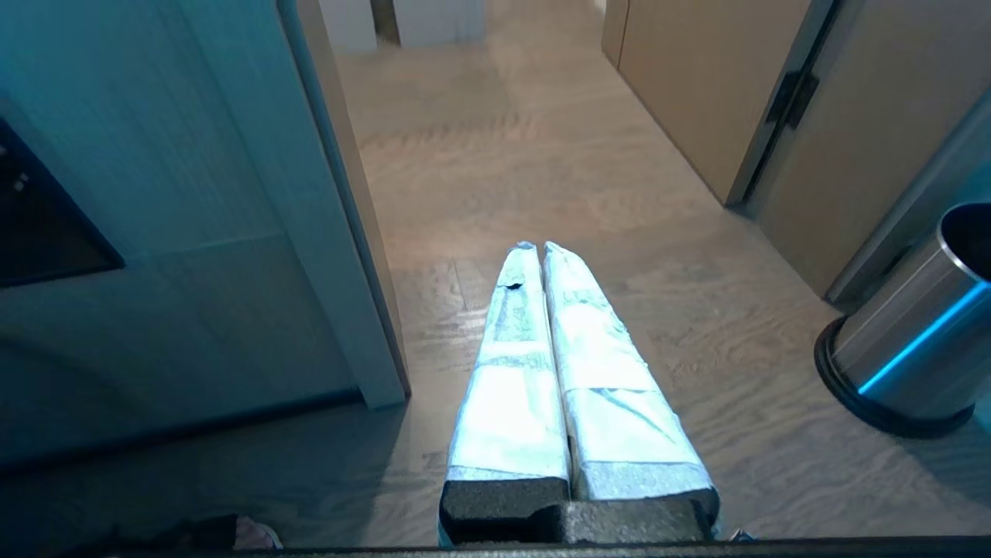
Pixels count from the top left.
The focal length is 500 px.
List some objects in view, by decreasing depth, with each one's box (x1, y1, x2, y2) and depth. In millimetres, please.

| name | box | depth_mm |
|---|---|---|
| wooden door | [618, 0, 831, 205] | 1102 |
| black door hinge | [765, 71, 819, 129] | 916 |
| wooden door | [753, 0, 991, 295] | 728 |
| metal trash can | [814, 203, 991, 438] | 709 |
| wooden door | [0, 0, 405, 472] | 423 |

